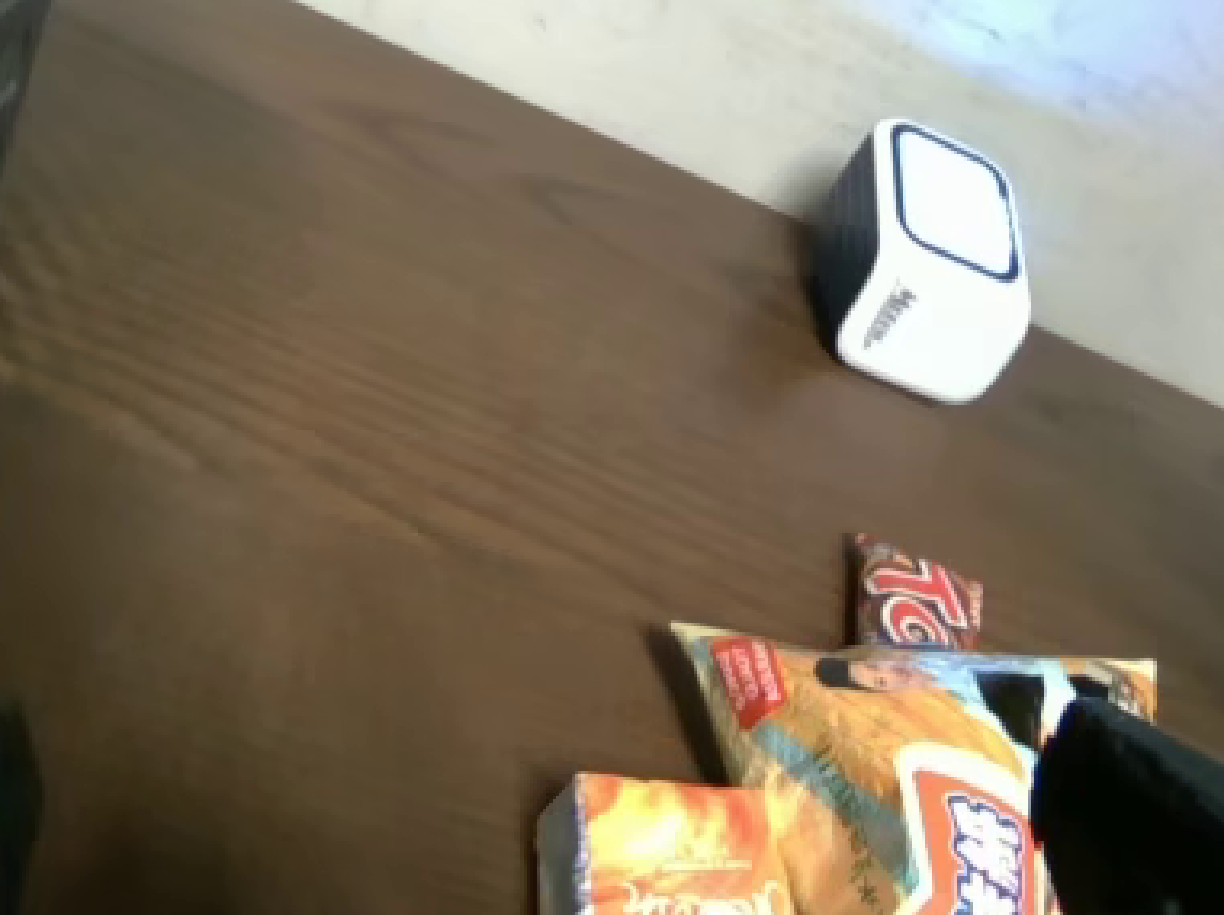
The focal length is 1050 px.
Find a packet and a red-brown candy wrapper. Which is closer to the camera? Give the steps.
Packet: pixel (660, 871), depth ~ 22.5 cm
Red-brown candy wrapper: pixel (917, 598), depth ~ 37.0 cm
Compare the depths: 22.5 < 37.0
Closer to the camera: packet
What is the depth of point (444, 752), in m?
0.262
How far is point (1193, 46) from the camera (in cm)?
53.9
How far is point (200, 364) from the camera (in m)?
0.325
